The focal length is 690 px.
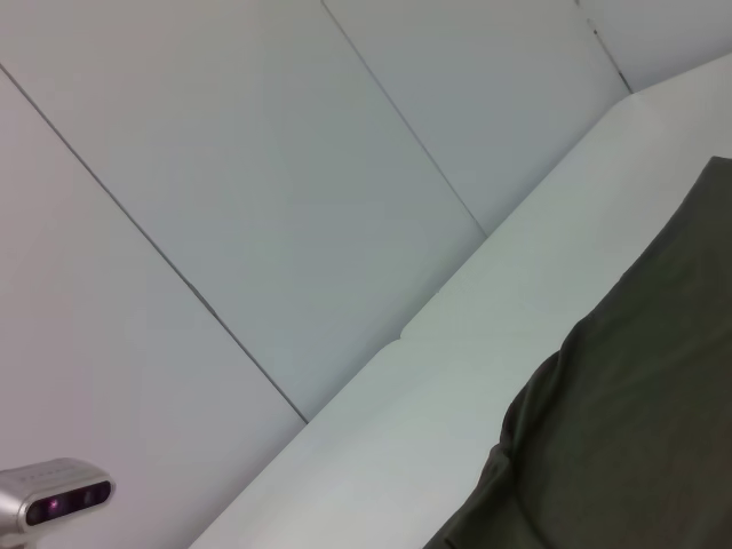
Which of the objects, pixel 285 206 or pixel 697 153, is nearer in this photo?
pixel 697 153

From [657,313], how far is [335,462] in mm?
356

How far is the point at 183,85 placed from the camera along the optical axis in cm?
83.4

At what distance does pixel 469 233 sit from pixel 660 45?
0.413m

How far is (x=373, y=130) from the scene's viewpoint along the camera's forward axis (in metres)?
0.954

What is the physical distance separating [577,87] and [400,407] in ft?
2.157

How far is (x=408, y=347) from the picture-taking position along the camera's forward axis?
86.3cm

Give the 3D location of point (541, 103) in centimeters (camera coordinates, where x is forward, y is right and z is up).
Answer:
(109.1, 26.5, 27.2)

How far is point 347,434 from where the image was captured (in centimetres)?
77.2

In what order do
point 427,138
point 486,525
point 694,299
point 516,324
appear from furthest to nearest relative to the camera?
point 427,138 → point 516,324 → point 694,299 → point 486,525

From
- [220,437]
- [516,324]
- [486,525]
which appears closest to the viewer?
[486,525]

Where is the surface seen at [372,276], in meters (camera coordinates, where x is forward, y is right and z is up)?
(0.947, 0.000, 0.001)

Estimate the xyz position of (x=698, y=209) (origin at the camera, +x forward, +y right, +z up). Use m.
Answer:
(0.650, 0.303, 0.063)

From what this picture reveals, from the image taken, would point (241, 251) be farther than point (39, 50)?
Yes

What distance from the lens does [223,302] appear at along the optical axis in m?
0.850

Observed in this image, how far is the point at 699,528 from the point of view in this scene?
1.199ft

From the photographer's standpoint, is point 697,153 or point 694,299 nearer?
point 694,299

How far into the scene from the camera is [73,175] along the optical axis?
774 mm

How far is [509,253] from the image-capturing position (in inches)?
35.77

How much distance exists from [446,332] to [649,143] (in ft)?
1.214

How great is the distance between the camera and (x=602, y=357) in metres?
0.555

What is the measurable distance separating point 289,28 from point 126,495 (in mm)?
604

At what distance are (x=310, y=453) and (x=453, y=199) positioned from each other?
0.429 m
